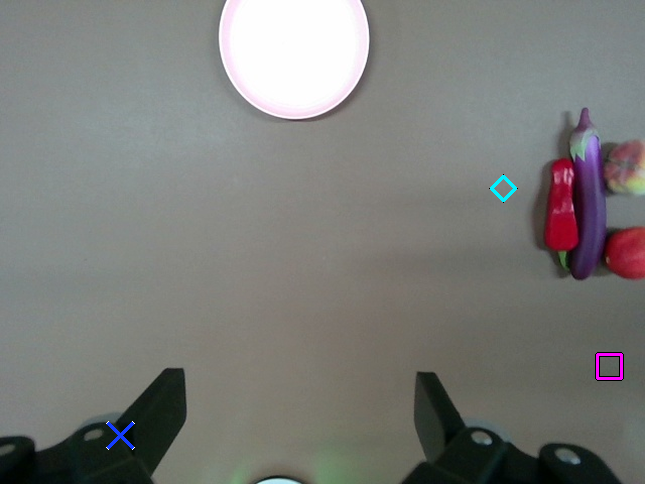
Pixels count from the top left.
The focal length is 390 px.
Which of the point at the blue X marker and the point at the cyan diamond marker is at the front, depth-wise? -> The point at the blue X marker.
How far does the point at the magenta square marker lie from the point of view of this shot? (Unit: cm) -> About 65.9 cm.
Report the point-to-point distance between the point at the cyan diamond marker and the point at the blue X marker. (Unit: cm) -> About 59.7 cm.
